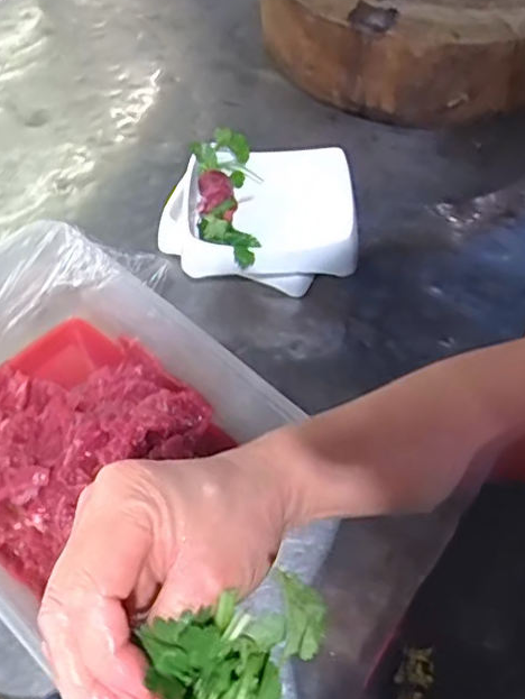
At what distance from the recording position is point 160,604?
0.24 m

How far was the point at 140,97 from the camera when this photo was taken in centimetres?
76.1

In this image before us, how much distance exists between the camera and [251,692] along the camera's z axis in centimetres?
23.5

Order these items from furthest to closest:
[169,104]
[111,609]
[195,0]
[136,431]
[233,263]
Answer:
[195,0] → [169,104] → [233,263] → [136,431] → [111,609]

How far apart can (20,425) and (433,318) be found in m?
0.37

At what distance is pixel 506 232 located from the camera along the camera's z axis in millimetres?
638

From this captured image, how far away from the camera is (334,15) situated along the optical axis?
0.66 m

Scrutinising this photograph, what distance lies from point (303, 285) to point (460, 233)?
6.63 inches

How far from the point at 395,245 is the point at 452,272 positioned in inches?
2.43

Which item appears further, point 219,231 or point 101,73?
point 101,73

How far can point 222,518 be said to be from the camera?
0.26m

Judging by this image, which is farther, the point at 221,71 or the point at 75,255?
the point at 221,71

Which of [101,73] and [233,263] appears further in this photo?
[101,73]

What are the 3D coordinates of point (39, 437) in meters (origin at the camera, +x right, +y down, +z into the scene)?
(-0.167, 0.066, 0.494)

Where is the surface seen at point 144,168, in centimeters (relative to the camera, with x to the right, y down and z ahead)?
(-12.4, -18.9, 69.1)

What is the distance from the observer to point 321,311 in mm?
614

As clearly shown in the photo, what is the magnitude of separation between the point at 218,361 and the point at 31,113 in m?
0.46

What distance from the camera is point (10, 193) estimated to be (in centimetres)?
68.8

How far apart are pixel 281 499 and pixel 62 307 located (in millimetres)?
375

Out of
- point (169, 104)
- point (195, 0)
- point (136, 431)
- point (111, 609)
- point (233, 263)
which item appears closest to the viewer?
point (111, 609)

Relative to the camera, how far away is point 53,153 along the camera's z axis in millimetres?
721

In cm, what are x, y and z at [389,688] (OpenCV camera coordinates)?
(5.5, 14.6, 28.6)

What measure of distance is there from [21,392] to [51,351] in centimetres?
5.2
